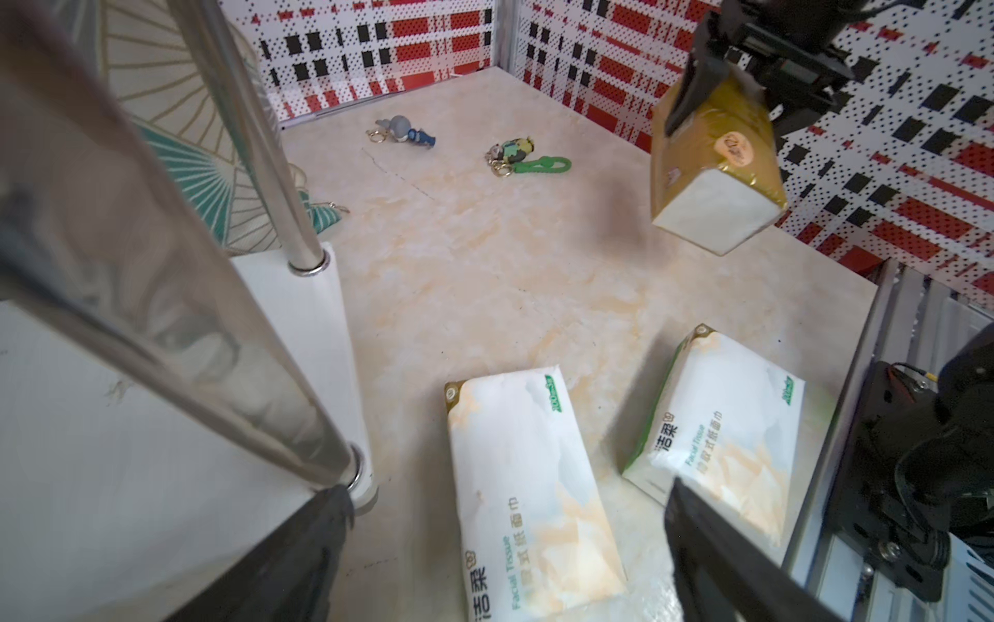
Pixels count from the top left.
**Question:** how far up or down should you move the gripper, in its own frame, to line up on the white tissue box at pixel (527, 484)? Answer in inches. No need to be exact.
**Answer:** 4 in down.

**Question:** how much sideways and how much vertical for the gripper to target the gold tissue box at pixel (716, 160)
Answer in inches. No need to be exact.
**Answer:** 6 in right; 2 in up.

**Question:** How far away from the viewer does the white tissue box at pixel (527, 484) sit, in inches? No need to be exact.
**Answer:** 8 in.

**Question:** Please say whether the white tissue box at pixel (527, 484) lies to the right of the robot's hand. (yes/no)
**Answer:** Yes.

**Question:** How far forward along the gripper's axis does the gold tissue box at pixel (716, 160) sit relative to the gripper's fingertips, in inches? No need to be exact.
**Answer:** 9 in.

